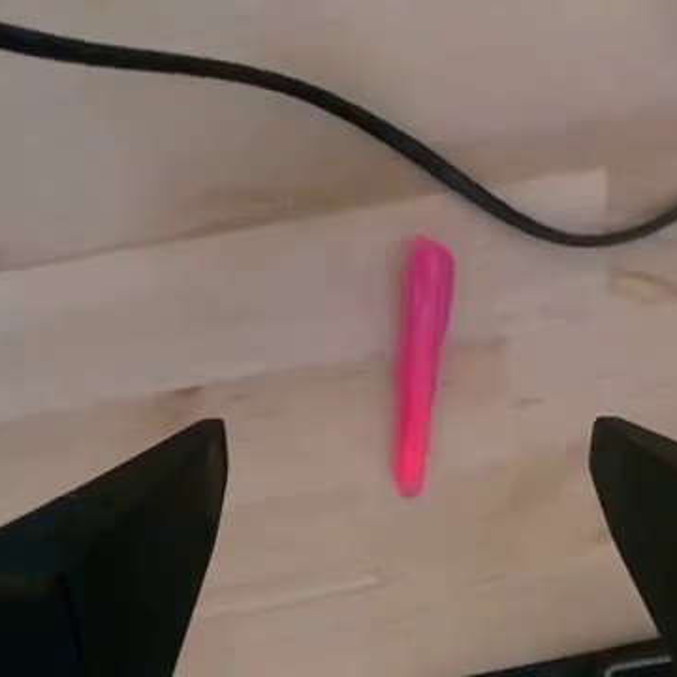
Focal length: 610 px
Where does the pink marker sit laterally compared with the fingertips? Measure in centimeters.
0.9 centimeters right
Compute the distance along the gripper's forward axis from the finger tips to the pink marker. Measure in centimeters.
Roughly 7.9 centimeters
